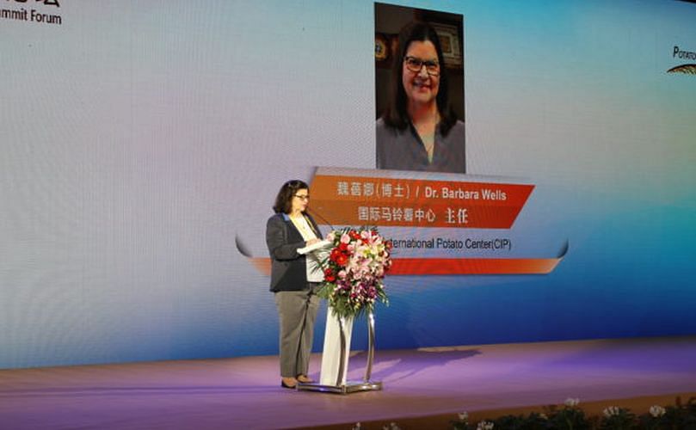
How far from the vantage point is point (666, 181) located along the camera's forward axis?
404 inches

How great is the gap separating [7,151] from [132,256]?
4.03ft

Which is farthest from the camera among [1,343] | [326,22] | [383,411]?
[326,22]

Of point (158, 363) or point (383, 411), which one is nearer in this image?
point (383, 411)

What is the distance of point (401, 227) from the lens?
8.84 meters

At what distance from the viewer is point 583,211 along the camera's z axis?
9797 mm

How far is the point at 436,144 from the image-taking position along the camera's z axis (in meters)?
9.03

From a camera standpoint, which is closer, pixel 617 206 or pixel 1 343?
pixel 1 343

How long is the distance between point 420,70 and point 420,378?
11.2ft

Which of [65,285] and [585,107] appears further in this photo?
[585,107]

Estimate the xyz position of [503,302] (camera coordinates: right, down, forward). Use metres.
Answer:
(1.48, 0.83, 9.34)

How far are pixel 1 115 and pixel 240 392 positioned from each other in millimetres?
2978

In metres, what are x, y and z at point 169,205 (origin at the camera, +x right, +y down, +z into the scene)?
(-1.43, -0.07, 7.86)

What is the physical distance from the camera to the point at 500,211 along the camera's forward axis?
9328mm

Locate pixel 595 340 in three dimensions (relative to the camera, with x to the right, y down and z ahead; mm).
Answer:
(2463, 1244, 9734)

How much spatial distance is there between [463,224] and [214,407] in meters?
4.42

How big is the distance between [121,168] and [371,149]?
7.42 feet

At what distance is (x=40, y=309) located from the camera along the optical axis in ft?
24.1

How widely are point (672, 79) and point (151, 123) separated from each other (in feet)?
18.5

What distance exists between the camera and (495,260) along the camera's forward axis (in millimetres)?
9266

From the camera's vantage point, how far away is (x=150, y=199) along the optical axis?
7.78 m

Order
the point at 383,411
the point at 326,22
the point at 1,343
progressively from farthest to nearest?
the point at 326,22
the point at 1,343
the point at 383,411

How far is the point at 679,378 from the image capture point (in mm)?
6316
